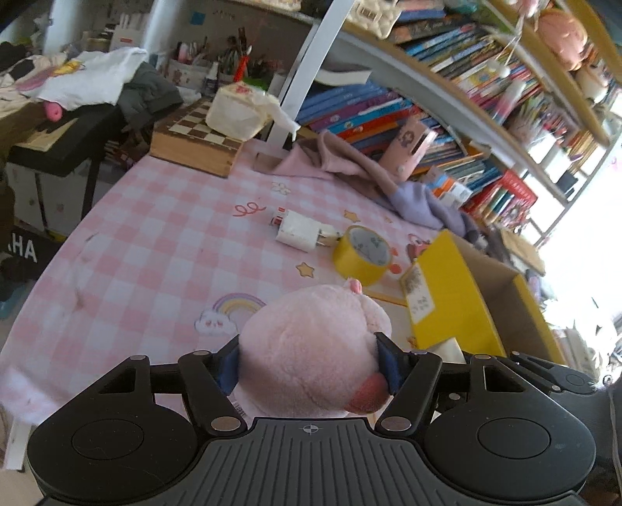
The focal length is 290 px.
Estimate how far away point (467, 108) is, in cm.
61.8
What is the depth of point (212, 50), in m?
0.611
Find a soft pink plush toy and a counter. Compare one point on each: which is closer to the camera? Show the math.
Soft pink plush toy: pixel (311, 350), depth ≈ 11.4 cm
Counter: pixel (156, 253), depth ≈ 28.9 cm
Comparison: 11.4 < 28.9
Closer: soft pink plush toy
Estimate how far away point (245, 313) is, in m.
0.293
